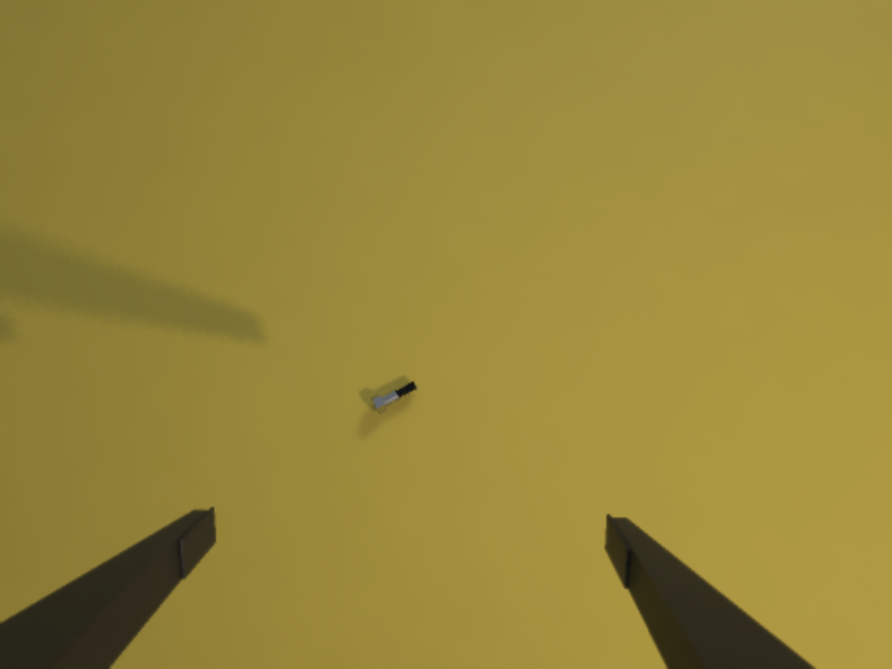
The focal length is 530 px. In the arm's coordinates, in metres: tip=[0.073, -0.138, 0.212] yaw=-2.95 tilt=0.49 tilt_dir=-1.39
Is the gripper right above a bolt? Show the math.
Bolt: pixel (392, 398)
Going straight down, the gripper lands at: (429, 524)
Offset right in the image ≈ -0.017 m
Offset up in the image ≈ 0.052 m
Image right, in the arm's axes = (cos(yaw), sin(yaw)) = (cos(-2.95), sin(-2.95)) = (-0.982, -0.190)
Image up, in the arm's axes = (-sin(yaw), cos(yaw)) = (0.190, -0.982)
Move = offset right · image right + offset up · image up = -0.017 · (-0.982, -0.190) + 0.052 · (0.190, -0.982) = (0.027, -0.048) m
Goal = tip + move = (0.073, -0.138) + (0.027, -0.048) = (0.100, -0.186) m
Length of the move = √(0.027² + (-0.048)²) = 0.055 m
Lined up (within 0.02 m)? 0.055 ≥ 0.02, so no
